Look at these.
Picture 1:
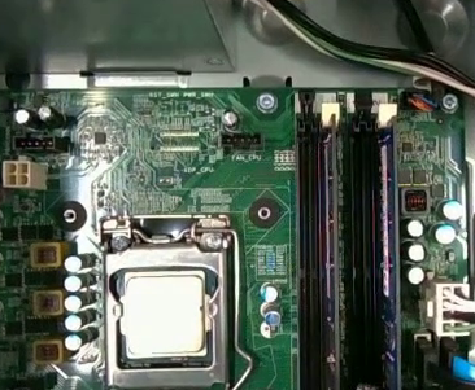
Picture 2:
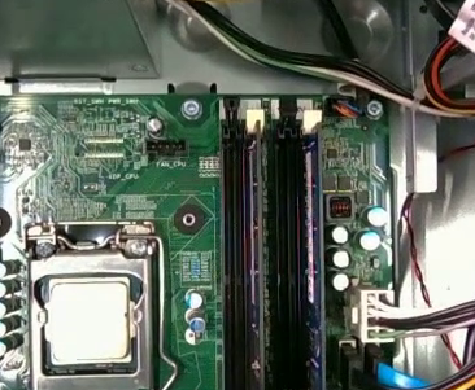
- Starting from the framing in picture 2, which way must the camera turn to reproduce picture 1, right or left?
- Left
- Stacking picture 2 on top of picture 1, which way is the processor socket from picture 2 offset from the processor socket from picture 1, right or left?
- Left
